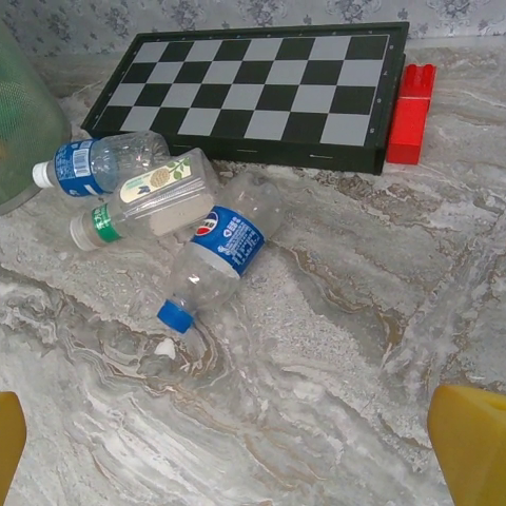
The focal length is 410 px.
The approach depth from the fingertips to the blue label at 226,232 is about 26 cm.
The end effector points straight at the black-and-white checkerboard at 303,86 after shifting 9 cm to the right and 5 cm up.
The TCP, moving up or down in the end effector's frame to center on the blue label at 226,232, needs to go 6 cm down.
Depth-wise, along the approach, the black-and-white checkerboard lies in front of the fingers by 41 cm.
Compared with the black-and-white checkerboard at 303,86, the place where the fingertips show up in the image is lower.
